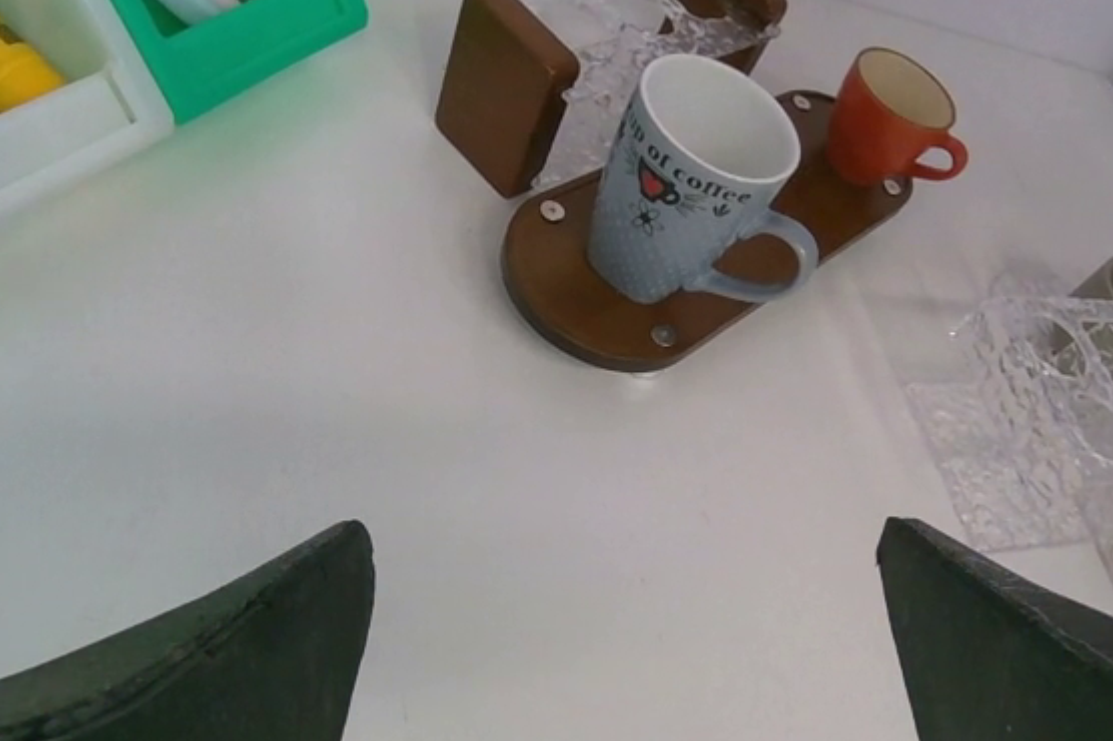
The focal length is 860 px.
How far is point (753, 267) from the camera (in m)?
0.43
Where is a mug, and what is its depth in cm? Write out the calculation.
Position in the image: (647, 255)
Edge pixels: (699, 56), (703, 290)
Span in the image = √((703 − 699)² + (290 − 56)²) = 234 px
True span ≈ 9.3 cm
Distance from the camera = focal length × true span / span in the image = 860 × 9.3 / 234 = 34.2 cm
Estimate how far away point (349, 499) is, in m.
0.31
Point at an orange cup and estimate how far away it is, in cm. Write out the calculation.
Position in the image: (895, 111)
Edge pixels: (889, 51), (899, 177)
Span in the image = √((899 − 889)² + (177 − 51)²) = 126 px
True span ≈ 6.9 cm
Distance from the camera = focal length × true span / span in the image = 860 × 6.9 / 126 = 47.1 cm
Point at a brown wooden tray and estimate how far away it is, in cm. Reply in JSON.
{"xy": [635, 337], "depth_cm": 37.3}
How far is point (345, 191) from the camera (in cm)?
38.7
